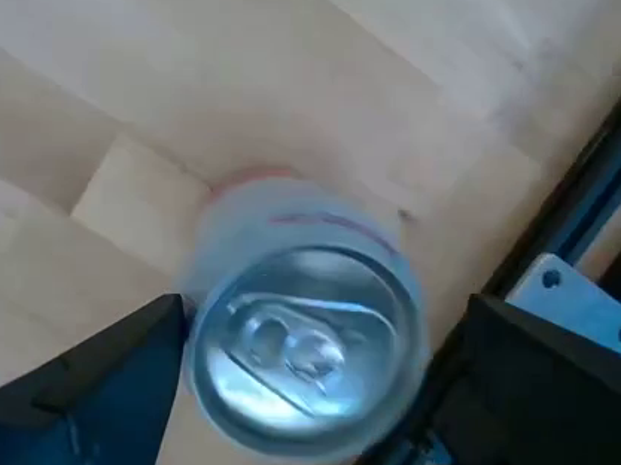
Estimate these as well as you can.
**Question:** L/R offset to the silver can seen at 306,361 from the tips?
**Answer:** 0.7 cm left to line up with the silver can seen at 306,361.

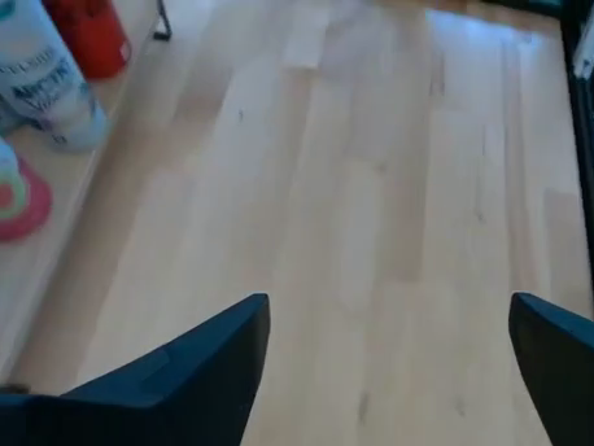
**Question:** L/R offset to the silver-and-blue canned beverage seen at 3,31 from the tips?
**Answer:** 22.1 cm left to line up with the silver-and-blue canned beverage seen at 3,31.

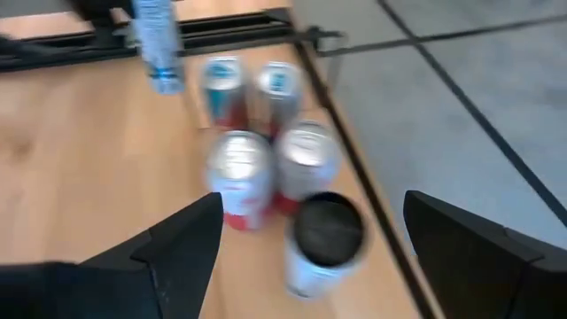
**Question:** L/R offset to the silver-and-blue canned beverage seen at 154,22 from the tips?
**Answer:** 16.3 cm left to line up with the silver-and-blue canned beverage seen at 154,22.

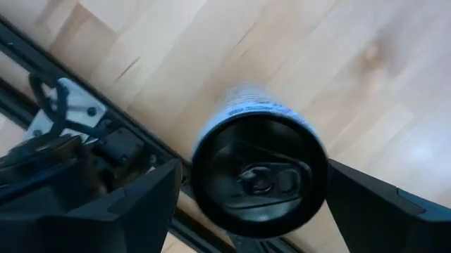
**Question:** L/R offset to the can seen at 261,164 from the tips?
**Answer:** 0.4 cm right to line up with the can seen at 261,164.

